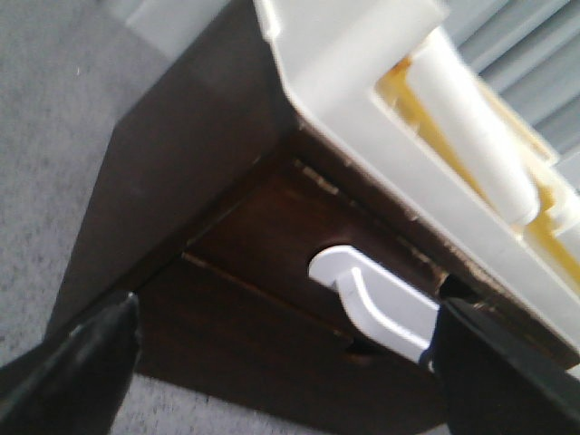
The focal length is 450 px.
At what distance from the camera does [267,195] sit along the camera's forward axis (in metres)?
0.206

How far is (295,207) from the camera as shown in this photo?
0.214 m

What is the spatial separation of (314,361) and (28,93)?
32.5cm

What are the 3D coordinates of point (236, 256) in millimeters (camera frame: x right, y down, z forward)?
(-28, 30, 230)

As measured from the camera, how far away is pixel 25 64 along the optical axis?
40.9 centimetres

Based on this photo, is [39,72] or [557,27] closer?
[39,72]

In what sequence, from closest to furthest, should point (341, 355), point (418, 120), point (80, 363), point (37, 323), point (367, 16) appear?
point (80, 363), point (367, 16), point (418, 120), point (37, 323), point (341, 355)

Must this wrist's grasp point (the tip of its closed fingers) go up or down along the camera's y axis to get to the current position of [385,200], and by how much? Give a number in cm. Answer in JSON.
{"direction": "up", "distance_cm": 3.2}

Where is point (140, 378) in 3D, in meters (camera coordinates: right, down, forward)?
(-0.099, 0.118, 0.296)

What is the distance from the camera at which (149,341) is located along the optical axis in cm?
26.8

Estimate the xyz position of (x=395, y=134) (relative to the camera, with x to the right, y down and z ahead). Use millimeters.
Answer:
(48, -30, 205)

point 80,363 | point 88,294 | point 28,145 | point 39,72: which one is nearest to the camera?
point 80,363

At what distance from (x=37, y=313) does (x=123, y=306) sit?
0.215 meters

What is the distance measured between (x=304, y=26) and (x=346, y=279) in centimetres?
13.3

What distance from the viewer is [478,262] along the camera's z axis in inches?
10.73

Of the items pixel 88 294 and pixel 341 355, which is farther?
pixel 341 355

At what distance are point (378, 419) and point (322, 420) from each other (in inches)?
1.88

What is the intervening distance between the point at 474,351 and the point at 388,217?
132 mm

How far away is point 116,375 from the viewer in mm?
99

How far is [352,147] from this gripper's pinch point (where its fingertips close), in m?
0.109

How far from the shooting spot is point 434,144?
0.713ft

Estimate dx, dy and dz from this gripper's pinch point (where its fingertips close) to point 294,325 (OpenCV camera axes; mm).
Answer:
(3, 44, 158)

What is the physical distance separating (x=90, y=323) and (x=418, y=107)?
0.164 metres

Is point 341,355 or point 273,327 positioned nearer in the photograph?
point 273,327

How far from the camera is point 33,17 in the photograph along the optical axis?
46.4 centimetres

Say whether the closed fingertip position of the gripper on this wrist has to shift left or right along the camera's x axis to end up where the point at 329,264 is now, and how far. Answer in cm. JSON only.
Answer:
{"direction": "right", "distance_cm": 2.1}

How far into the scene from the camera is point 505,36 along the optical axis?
2.337 feet
